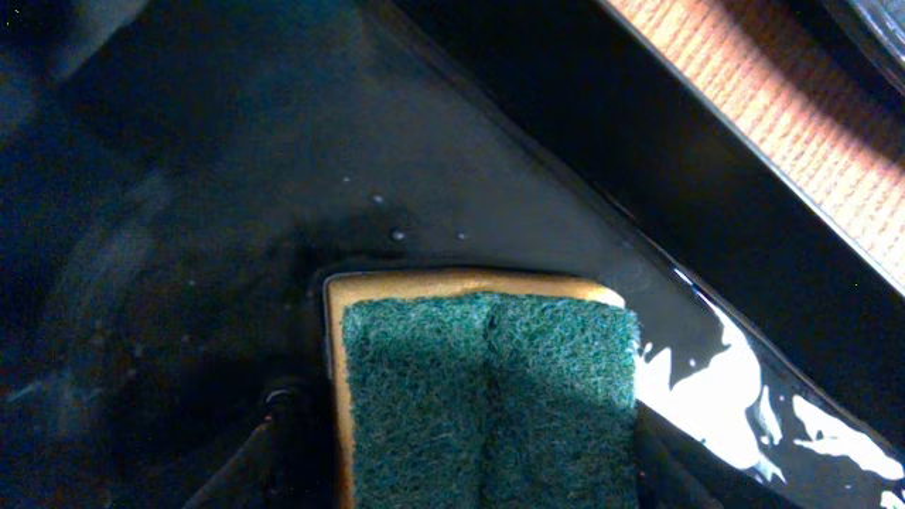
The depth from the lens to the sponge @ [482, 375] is 0.077 metres.
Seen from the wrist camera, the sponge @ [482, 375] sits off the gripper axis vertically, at 0.020 metres up.
